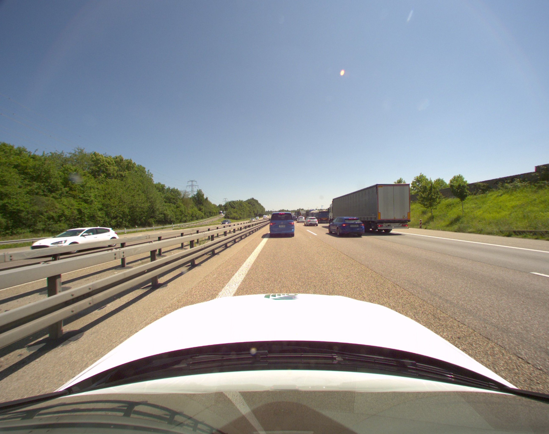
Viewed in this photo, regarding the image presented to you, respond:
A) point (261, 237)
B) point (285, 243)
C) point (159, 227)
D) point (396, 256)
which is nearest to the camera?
point (396, 256)

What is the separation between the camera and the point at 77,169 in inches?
1394

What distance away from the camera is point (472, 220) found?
21225 mm

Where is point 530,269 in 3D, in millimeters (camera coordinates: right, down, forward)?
(6787, 1433, 5523)

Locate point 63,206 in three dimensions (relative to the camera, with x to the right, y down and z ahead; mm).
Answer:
(-32609, -1378, 31223)

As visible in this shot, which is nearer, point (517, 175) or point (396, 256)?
point (396, 256)

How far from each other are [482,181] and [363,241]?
86.4 feet

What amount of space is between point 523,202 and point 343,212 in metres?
15.8

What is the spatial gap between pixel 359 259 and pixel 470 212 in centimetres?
2453

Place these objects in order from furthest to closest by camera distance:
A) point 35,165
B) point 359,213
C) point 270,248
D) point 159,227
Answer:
point 159,227, point 35,165, point 359,213, point 270,248

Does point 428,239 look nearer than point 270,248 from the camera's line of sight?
No

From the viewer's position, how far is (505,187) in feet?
75.6

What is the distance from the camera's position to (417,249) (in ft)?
29.3

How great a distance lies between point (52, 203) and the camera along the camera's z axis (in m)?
28.9

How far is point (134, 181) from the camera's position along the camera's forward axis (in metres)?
50.9

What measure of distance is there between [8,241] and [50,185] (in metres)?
12.0

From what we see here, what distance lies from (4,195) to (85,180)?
10.5m

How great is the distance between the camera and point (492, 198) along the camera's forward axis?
23.0 meters

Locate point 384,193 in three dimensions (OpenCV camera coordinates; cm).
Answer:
(815, -167, 1576)

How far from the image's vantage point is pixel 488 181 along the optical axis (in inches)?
1019

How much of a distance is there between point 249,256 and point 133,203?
165 ft

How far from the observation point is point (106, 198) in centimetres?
3904
